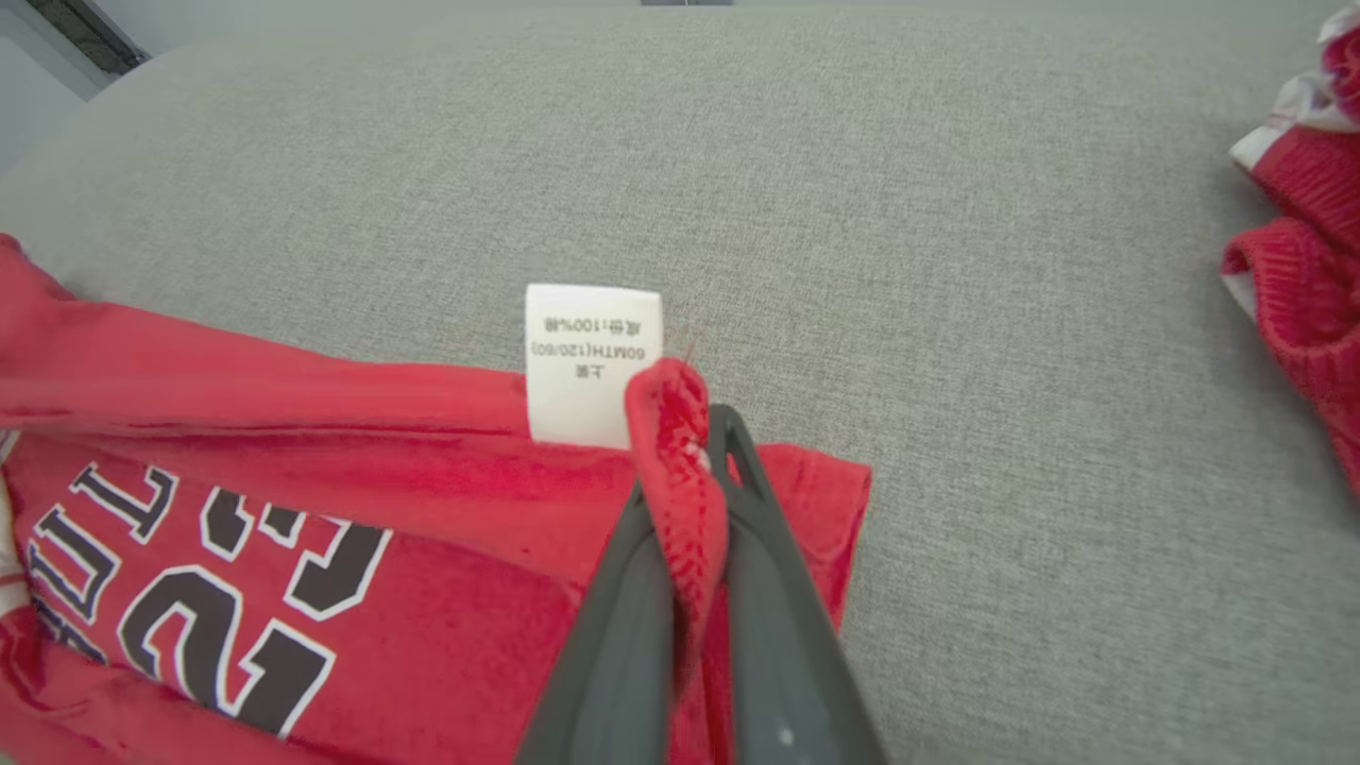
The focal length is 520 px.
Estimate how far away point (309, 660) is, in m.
0.15
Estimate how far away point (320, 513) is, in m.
0.17
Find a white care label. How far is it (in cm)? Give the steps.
Pixel: (594, 361)
Endpoints: (588, 445), (595, 286)
Apparent size = sqrt((595 - 588)^2 + (445 - 286)^2) = 159 px
Physical size: about 3.1 cm
Depth = focal length * physical size / apparent size = 520 * 3.1 / 159 = 10.1 cm
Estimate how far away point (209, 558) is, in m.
0.17
